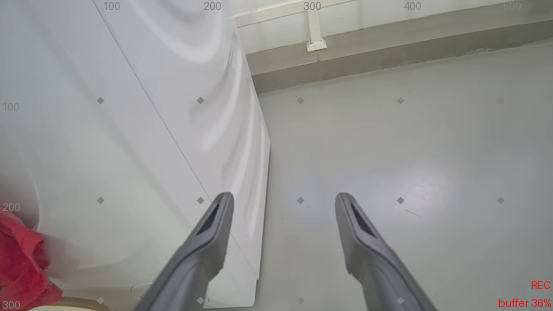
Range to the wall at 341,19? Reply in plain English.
In this image, the depth of the wall at 341,19 is roughly 1.102m.

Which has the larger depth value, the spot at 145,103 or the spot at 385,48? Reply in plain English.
Out of the spot at 145,103 and the spot at 385,48, the one further from the camera is the spot at 385,48.

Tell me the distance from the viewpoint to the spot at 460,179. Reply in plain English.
The spot at 460,179 lies at roughly 0.514m from the camera.

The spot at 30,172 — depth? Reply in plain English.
From the lens, the spot at 30,172 is about 0.207m away.

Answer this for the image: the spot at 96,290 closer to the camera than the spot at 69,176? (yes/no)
No

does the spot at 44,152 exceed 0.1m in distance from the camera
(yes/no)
Yes

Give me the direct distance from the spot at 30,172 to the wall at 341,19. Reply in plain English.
The wall at 341,19 lies at a distance from the spot at 30,172 of about 1.157m.

